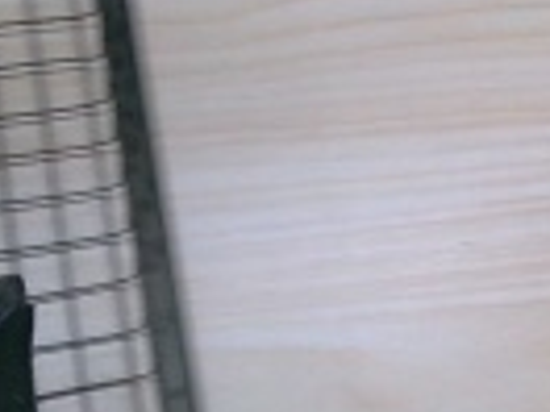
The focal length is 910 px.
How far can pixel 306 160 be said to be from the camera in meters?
0.262

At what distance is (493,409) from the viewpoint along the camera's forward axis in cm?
25.0

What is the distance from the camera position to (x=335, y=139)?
0.873 ft

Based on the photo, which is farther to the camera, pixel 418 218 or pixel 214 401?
pixel 418 218

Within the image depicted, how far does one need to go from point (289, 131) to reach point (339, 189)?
2.2 cm

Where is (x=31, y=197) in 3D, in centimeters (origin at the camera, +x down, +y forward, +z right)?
(-0.2, 24.4, -6.6)

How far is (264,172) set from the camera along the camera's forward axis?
0.258 m

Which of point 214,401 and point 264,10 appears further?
point 264,10

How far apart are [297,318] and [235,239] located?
0.091 ft

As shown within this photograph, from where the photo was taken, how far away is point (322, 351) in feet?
0.806

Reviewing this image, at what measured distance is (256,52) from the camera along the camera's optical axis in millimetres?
270

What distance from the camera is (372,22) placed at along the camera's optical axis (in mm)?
280

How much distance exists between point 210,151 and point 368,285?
58mm

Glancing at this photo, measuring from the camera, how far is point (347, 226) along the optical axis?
0.258 m

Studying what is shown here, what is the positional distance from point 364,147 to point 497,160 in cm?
4.2

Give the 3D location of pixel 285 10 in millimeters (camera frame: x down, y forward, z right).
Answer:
(-58, 276, 3)

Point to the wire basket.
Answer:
(147,255)

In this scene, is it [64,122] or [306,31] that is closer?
[64,122]
